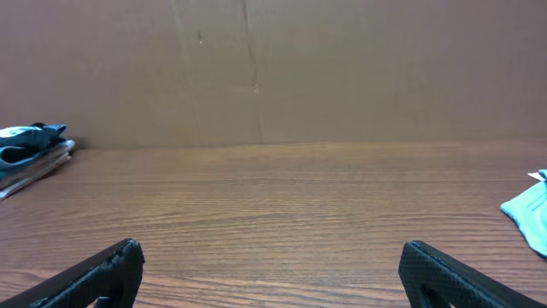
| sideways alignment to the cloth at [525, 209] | 32.6 cm to the right. |
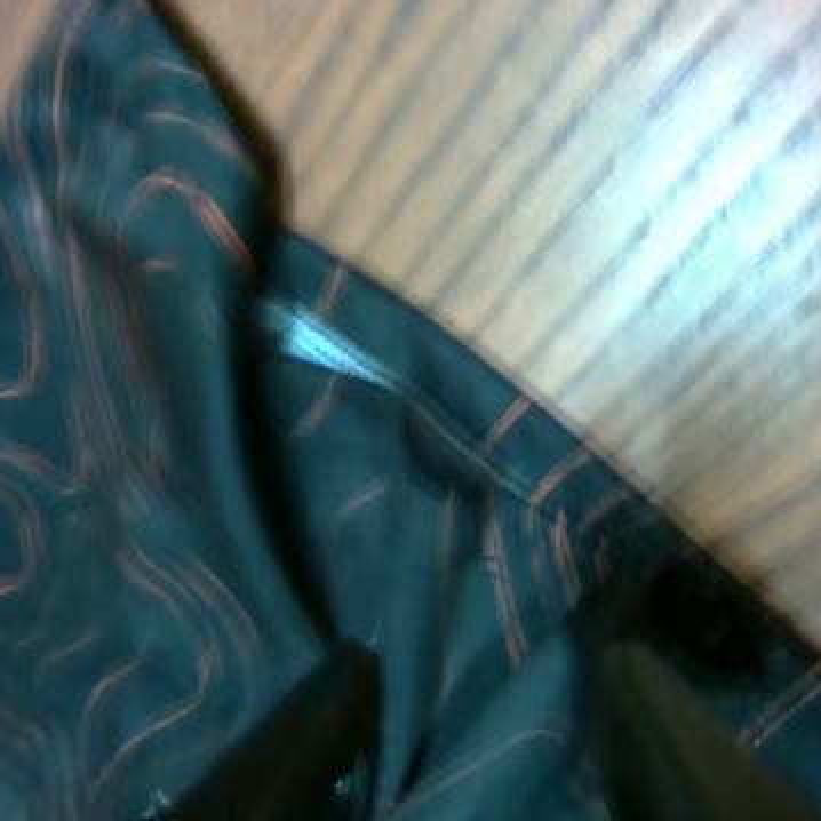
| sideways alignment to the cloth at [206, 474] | 6.8 cm to the left. |
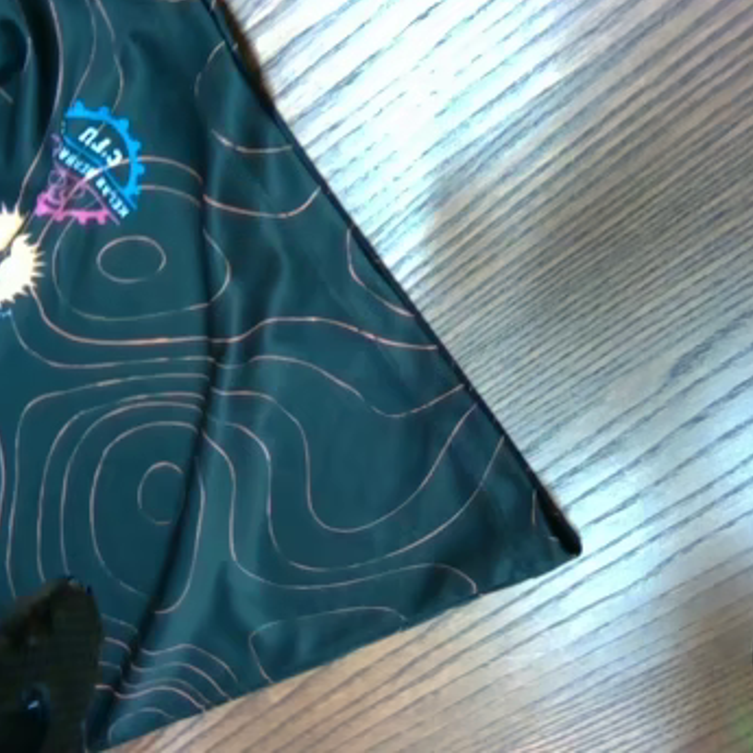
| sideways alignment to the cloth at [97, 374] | 12.6 cm to the left. |
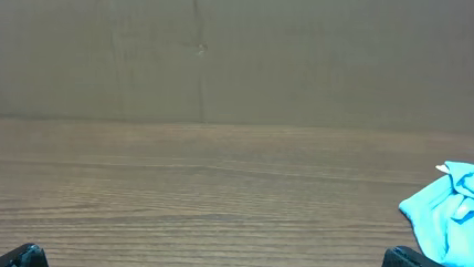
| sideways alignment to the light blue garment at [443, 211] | 25.5 cm to the right. |
